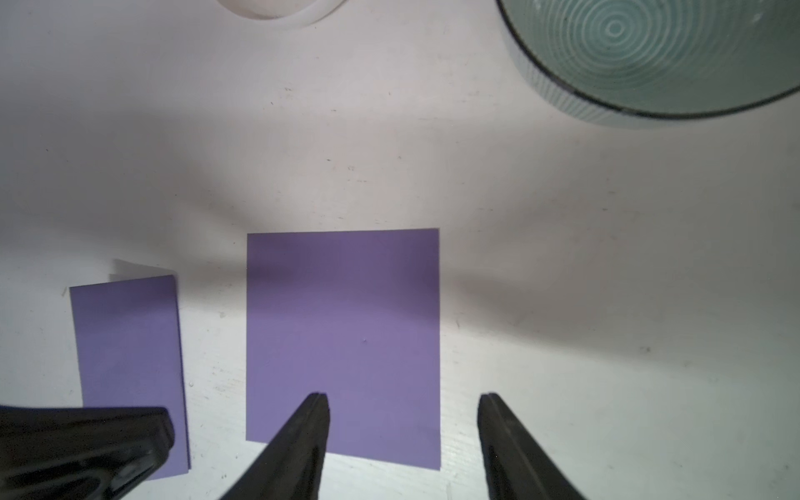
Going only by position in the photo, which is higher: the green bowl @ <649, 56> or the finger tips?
the green bowl @ <649, 56>
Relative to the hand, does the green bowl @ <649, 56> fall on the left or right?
right
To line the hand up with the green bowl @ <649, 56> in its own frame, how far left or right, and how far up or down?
right: 10.1 cm / up: 10.2 cm
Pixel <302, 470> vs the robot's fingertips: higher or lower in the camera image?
lower
